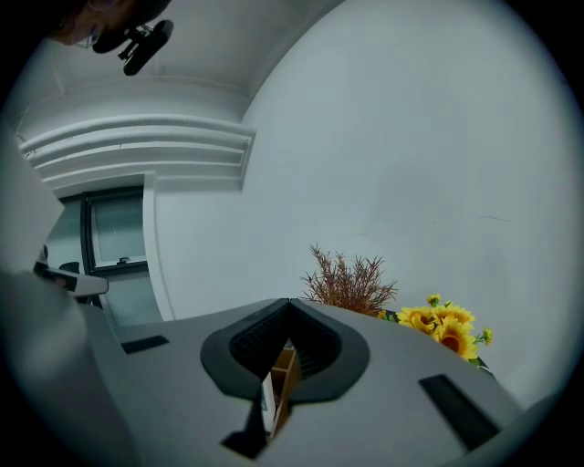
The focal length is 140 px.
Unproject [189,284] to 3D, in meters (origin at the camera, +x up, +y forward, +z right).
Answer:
(-0.509, 1.136, -1.028)

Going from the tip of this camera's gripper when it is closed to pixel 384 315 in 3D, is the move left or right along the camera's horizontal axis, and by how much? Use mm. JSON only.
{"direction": "right", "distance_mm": 211}

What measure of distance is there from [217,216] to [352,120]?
4.606 ft

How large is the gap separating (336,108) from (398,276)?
744mm

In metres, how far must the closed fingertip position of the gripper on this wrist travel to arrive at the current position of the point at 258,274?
1.326

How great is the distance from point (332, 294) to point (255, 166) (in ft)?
3.981

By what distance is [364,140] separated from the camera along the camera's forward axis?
1.423ft

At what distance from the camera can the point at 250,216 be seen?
1331 millimetres

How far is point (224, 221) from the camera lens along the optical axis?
54.40 inches

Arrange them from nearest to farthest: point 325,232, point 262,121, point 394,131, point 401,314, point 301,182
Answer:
point 401,314
point 394,131
point 325,232
point 301,182
point 262,121

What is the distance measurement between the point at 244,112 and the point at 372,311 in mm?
2216

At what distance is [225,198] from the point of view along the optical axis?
1.404m

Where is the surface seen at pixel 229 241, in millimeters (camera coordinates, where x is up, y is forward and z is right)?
(-89, 1406, -682)

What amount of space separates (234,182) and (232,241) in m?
0.671

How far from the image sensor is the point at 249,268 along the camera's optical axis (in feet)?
4.955

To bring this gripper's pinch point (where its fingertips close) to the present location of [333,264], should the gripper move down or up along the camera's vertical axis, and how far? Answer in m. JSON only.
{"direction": "down", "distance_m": 0.092}

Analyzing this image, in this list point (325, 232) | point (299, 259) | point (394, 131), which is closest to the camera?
point (394, 131)

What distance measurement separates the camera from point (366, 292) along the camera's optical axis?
0.888 ft

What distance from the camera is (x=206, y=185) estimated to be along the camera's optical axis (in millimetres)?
1286

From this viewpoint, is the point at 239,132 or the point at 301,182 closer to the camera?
the point at 301,182

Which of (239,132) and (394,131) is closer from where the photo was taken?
(394,131)

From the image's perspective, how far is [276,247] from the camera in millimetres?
1013

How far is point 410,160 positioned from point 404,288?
1.392 feet

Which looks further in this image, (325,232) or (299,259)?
(299,259)

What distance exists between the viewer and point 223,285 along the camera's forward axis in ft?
4.367

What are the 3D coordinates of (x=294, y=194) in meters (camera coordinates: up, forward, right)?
(0.223, 0.786, 0.008)

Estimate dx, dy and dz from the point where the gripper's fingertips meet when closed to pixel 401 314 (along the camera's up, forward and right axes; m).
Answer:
(-0.111, 0.105, 0.225)
